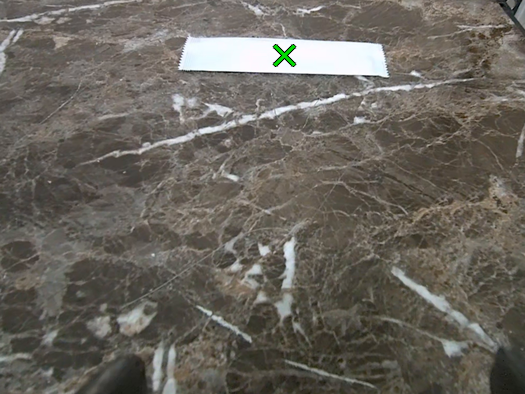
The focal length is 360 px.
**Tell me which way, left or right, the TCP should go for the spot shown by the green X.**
Left

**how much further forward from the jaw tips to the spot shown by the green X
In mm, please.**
227 millimetres

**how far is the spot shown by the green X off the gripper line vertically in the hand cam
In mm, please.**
37 millimetres up

